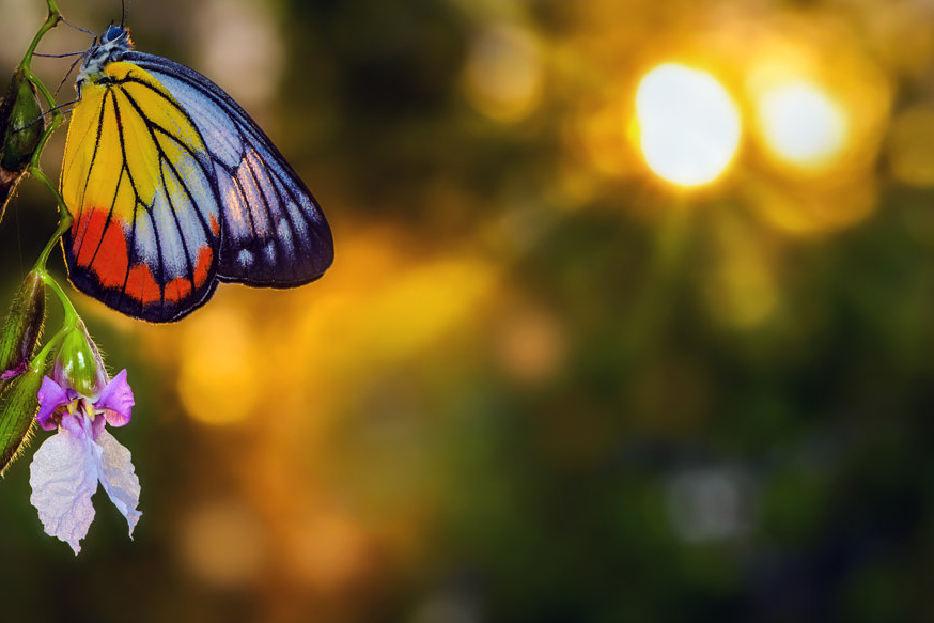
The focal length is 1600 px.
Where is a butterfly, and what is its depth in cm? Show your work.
Pixel: (175, 190)
Opposite edges: (77, 75), (264, 285)
Apparent span = √((264 - 77)² + (285 - 75)²) = 281 px
Actual span ≈ 3.9 cm
Depth = focal length · actual span / apparent span = 1600 · 3.9 / 281 = 22.2 cm
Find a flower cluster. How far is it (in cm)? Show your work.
Pixel: (58, 411)
Opposite edges: (28, 279), (79, 549)
Apparent span = √((79 - 28)² + (549 - 279)²) = 275 px
Actual span ≈ 3.1 cm
Depth = focal length · actual span / apparent span = 1600 · 3.1 / 275 = 18.0 cm
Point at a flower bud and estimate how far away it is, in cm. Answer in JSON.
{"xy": [14, 140], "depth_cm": 18.5}
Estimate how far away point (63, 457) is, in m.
0.175
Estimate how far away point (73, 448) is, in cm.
17.7
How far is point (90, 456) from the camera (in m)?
0.177
